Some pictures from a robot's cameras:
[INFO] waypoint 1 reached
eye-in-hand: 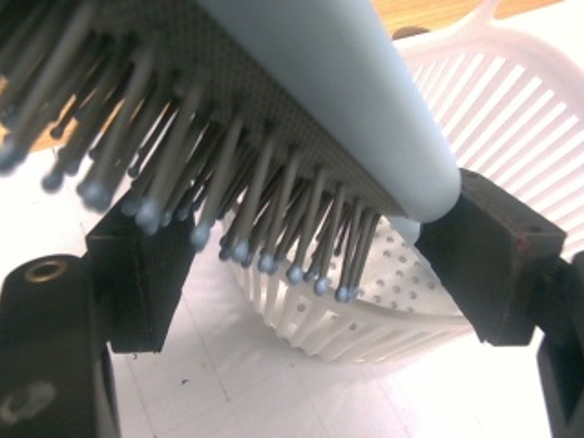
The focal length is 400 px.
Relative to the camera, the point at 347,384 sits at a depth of 7 inches.
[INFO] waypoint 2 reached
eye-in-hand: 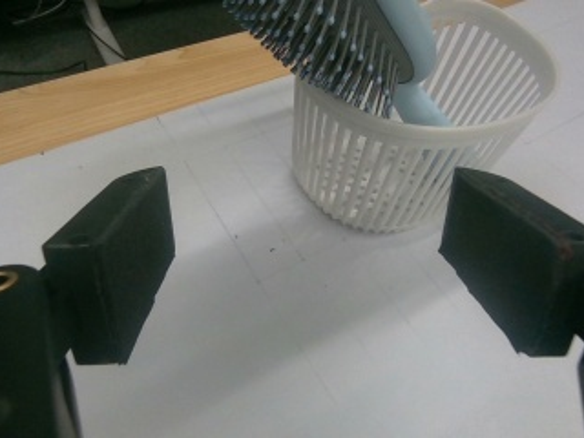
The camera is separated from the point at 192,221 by 9 inches.
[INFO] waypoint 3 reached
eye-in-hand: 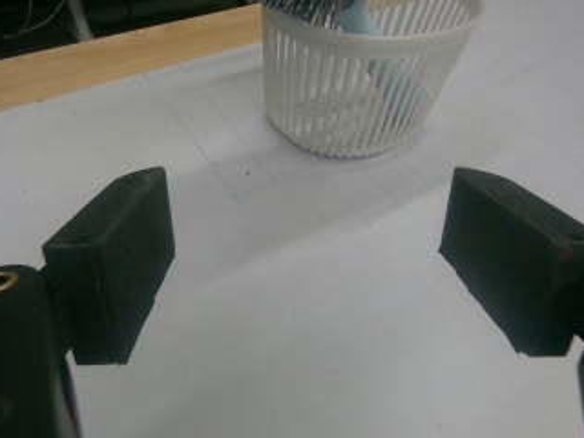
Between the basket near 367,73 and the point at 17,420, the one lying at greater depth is the basket near 367,73.
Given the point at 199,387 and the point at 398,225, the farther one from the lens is the point at 398,225.
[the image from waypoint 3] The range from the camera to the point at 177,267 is 8 inches.
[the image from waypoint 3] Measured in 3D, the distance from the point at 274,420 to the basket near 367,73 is 7 inches.
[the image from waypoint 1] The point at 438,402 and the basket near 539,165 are 4 inches apart.
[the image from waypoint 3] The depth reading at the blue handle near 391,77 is 9 inches.
